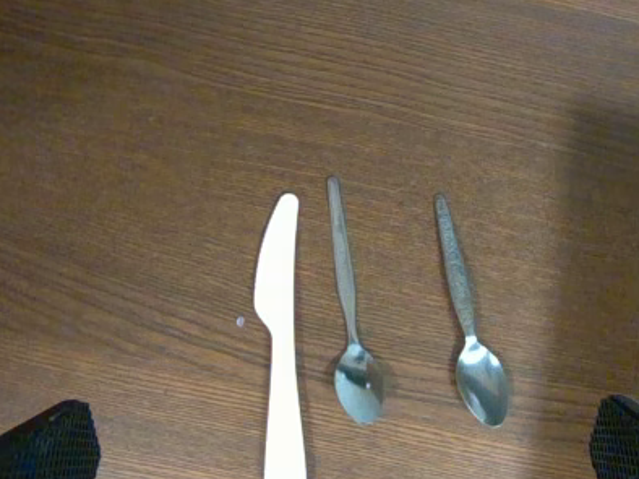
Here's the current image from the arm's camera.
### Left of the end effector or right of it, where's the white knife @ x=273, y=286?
left

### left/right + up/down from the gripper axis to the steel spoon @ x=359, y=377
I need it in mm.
right 6 millimetres; down 126 millimetres

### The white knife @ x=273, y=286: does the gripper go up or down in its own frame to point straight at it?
down

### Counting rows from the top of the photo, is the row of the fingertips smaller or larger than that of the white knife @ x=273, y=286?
larger

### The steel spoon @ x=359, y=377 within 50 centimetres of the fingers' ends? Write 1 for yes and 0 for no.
1

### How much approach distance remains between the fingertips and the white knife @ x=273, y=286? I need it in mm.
191 millimetres

